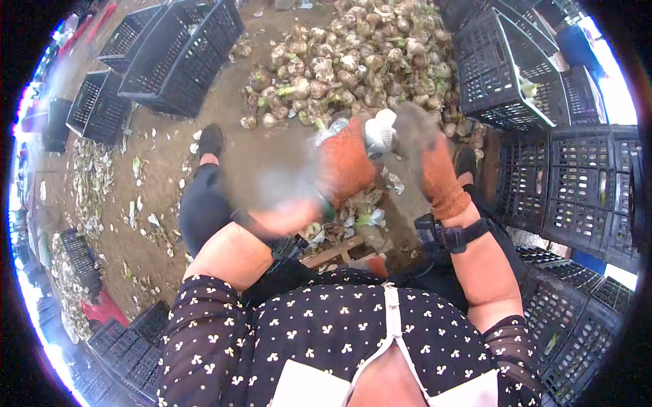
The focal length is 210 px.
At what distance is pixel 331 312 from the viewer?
7.17 inches

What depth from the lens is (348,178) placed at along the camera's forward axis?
0.250 metres

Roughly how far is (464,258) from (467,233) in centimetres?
3.8

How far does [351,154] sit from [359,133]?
0.034 m

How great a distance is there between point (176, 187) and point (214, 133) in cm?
24.4

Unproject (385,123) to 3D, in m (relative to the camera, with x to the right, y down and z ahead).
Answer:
(0.077, -0.102, 0.257)

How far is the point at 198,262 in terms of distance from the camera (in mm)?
197

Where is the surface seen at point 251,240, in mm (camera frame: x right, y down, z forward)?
(-86, 45, 221)

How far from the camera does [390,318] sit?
0.180m

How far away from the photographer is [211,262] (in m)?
0.196

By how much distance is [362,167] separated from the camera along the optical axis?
25.5 centimetres

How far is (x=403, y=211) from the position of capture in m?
0.622

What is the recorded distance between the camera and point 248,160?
0.626 meters

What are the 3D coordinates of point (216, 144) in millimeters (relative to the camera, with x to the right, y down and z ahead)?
(-361, -183, 593)

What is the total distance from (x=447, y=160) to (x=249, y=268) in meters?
0.266

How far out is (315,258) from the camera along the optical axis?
614mm

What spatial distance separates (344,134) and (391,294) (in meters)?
0.202
